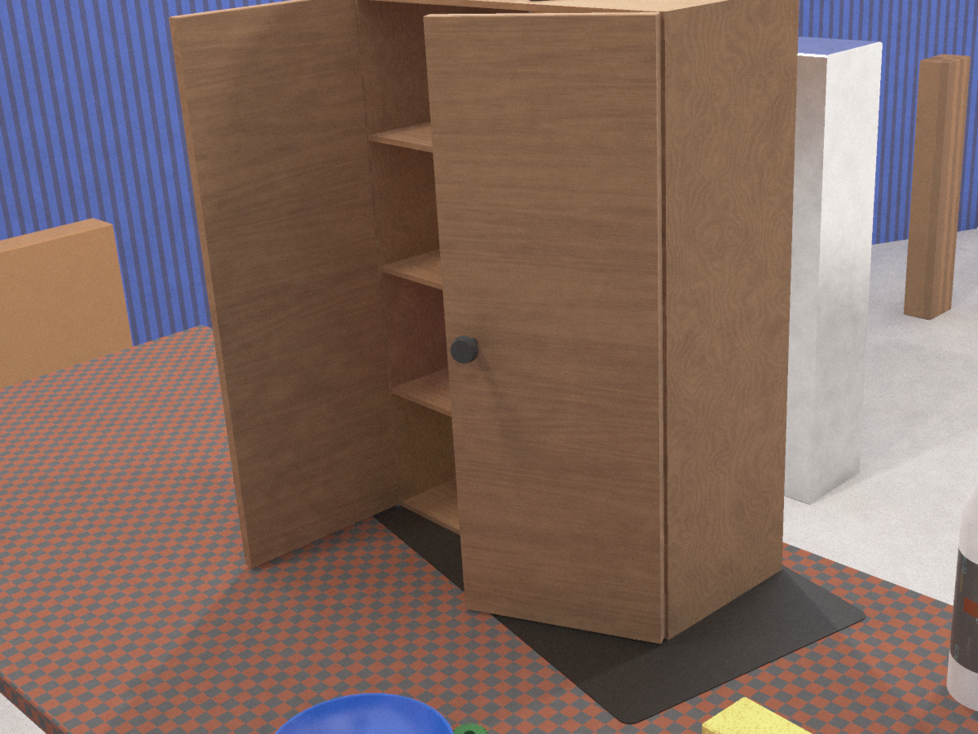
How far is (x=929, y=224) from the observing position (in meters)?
4.472

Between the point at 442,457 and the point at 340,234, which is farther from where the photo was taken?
the point at 442,457

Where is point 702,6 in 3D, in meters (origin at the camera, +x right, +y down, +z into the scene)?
(0.187, -0.315, 1.142)

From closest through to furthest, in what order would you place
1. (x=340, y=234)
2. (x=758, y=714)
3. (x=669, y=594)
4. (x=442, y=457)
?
(x=758, y=714), (x=669, y=594), (x=340, y=234), (x=442, y=457)

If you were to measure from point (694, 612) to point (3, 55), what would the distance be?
140.95 inches

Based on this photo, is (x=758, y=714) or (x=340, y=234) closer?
(x=758, y=714)

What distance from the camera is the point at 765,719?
114.8cm

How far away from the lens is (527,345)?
1.264 metres

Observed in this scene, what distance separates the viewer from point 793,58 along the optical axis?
1247 mm

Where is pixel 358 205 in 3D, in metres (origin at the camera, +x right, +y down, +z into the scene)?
(-0.149, -0.184, 1.494)

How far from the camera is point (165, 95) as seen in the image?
14.433 feet

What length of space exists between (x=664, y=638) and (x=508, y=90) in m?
0.574

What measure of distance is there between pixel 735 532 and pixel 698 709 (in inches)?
8.46

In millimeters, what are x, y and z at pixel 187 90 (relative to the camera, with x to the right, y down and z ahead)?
(-303, -278, 1318)

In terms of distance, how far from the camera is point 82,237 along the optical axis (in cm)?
326.7

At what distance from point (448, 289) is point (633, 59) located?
29.2 centimetres

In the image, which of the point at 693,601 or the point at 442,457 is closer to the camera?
the point at 693,601

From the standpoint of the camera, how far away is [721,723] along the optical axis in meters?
1.146

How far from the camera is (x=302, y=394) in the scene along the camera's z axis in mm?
1505

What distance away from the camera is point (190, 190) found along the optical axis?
14.858 feet

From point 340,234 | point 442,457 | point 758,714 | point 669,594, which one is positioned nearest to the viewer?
point 758,714

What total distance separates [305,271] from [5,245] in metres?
1.972

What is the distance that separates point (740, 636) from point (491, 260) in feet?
1.521
